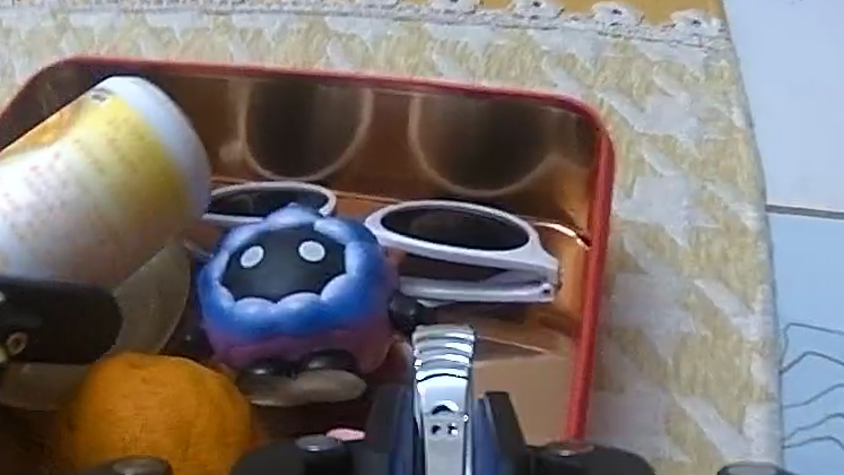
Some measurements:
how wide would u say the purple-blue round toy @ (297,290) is roughly 1.8 in
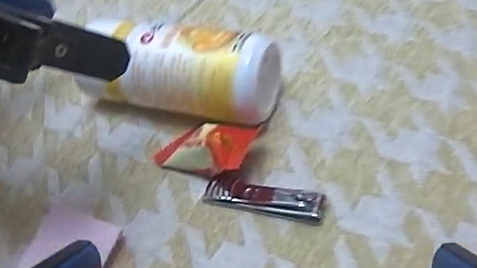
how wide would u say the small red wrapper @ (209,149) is roughly 1.0 in
